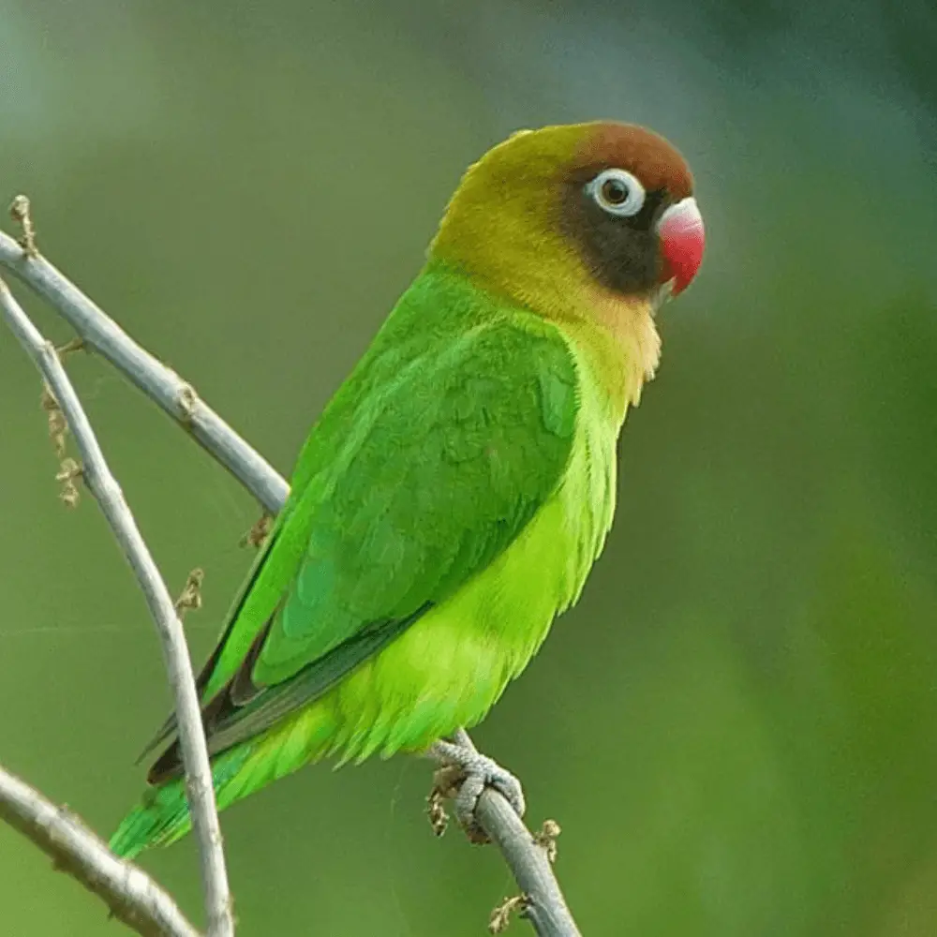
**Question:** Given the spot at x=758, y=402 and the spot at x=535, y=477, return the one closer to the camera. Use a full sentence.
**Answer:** Between the spot at x=758, y=402 and the spot at x=535, y=477, the one closer to the camera is the spot at x=535, y=477.

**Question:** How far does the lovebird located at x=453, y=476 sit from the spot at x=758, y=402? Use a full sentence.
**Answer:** The estimated distance from the lovebird located at x=453, y=476 to the spot at x=758, y=402 is 10 centimeters.

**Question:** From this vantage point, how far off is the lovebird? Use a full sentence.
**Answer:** The camera sees the lovebird at a depth of 30 centimeters.

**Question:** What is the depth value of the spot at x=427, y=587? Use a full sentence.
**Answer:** Relative to the camera, the spot at x=427, y=587 sits at a depth of 30 centimeters.

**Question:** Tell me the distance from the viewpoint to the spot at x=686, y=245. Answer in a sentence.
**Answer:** The camera's distance to the spot at x=686, y=245 comes out to 32 centimeters.

